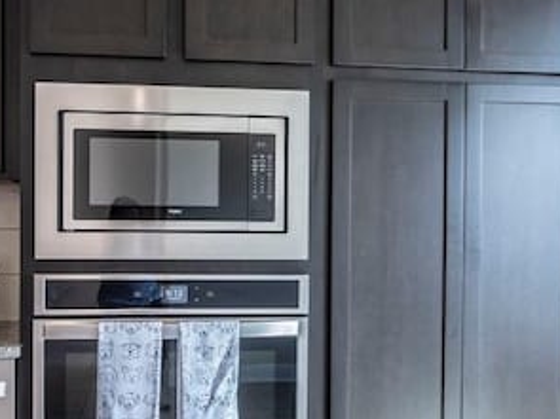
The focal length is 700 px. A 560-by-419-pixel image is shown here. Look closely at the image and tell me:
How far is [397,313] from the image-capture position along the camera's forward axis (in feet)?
7.38

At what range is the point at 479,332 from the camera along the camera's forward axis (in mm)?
2285

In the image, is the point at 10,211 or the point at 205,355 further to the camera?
the point at 10,211

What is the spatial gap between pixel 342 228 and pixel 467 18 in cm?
79

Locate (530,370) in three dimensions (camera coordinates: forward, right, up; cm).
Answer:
(231, 82, -53)

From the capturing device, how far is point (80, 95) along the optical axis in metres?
2.12

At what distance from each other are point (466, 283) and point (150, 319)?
101cm

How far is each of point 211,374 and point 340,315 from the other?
44 cm

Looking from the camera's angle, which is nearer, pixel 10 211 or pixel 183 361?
pixel 183 361

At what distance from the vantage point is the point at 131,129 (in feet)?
7.02

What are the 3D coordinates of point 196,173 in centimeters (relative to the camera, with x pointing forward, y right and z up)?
(217, -26, 11)

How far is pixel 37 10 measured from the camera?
210cm

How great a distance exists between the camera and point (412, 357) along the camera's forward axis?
7.38 feet

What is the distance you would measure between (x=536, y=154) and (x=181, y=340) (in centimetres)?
129

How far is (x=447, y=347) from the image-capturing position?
226 centimetres

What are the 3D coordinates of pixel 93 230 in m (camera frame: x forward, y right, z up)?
(2.11, -0.56, -0.06)

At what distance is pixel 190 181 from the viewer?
2164mm

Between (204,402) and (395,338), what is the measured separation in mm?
639

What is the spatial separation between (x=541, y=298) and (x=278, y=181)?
95cm

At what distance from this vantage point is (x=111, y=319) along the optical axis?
6.87 ft

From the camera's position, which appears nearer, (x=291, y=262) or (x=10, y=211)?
(x=291, y=262)
